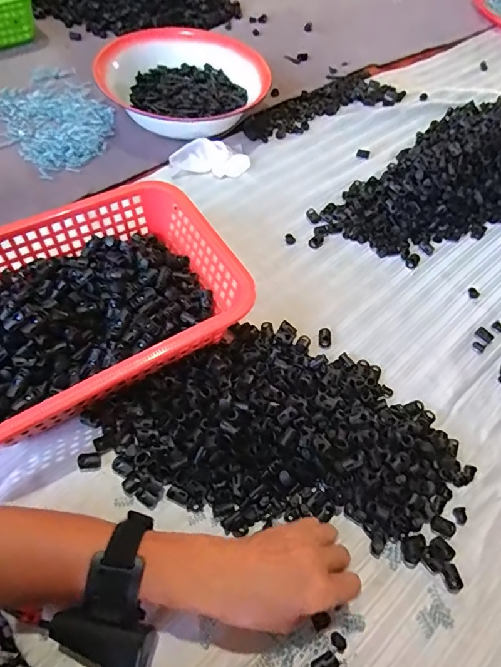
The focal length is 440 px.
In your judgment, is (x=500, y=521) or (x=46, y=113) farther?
(x=46, y=113)

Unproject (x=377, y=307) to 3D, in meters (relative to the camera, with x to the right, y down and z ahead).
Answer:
(0.155, -0.032, 0.538)

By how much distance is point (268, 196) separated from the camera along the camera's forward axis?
0.622 m

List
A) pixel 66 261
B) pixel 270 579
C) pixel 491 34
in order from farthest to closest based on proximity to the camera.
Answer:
pixel 491 34 > pixel 66 261 > pixel 270 579

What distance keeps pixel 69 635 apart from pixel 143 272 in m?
0.322

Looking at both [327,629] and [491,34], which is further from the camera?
[491,34]

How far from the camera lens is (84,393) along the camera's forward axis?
1.171 ft

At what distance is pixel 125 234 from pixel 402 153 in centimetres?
44.8

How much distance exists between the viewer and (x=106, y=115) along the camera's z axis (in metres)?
0.666

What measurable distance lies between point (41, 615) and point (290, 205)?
52.2 centimetres

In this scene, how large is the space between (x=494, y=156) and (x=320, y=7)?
1.890 ft

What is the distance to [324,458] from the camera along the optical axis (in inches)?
15.96

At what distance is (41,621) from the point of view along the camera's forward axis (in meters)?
0.326

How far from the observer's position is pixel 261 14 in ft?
2.919

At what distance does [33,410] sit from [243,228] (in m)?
0.350

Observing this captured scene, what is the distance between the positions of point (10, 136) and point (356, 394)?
58.0 centimetres

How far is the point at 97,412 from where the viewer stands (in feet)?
1.413

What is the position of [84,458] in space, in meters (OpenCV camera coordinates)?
(-0.154, 0.116, 0.409)

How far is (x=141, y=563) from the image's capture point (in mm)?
307

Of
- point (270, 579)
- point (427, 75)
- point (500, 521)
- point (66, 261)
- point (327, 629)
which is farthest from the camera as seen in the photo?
point (427, 75)

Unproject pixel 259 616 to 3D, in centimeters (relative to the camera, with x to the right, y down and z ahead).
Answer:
(0.6, 19.2, 30.0)

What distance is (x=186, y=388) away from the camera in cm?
42.2

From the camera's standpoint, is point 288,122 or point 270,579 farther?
point 288,122
